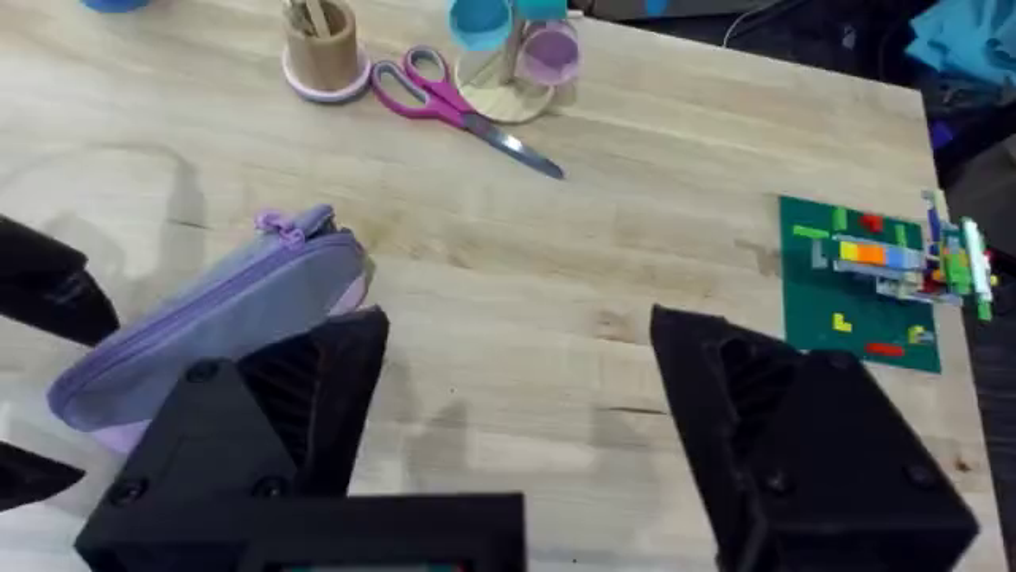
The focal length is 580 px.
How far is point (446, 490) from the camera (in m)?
0.45
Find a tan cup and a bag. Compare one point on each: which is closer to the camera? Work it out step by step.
Tan cup: pixel (323, 56), depth ≈ 49.8 cm
Bag: pixel (291, 280), depth ≈ 39.1 cm
Depths: 39.1 < 49.8
Closer to the camera: bag
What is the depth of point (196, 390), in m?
0.13
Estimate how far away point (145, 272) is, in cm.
46.5
